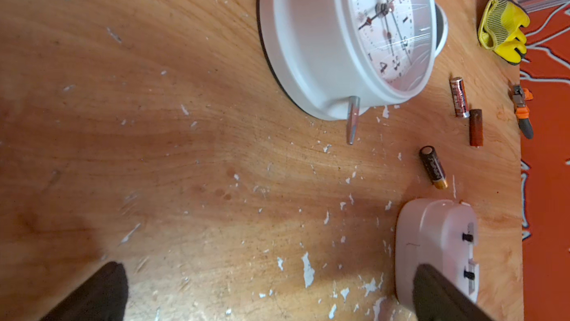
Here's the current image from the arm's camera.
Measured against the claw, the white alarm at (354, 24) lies right.
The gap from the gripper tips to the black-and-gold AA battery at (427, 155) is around 234mm.
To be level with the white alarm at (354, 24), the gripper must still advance 69mm.
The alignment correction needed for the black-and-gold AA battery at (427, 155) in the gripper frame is 151mm to the right and 62mm down.
